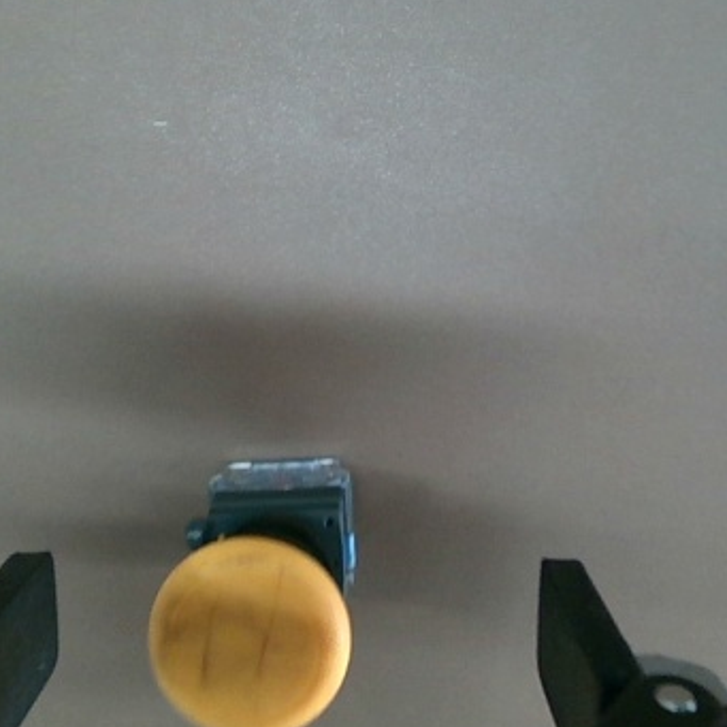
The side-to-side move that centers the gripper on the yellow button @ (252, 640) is 1.0 centimeters to the left.
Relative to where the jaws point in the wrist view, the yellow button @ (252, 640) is 0.8 centimeters down.
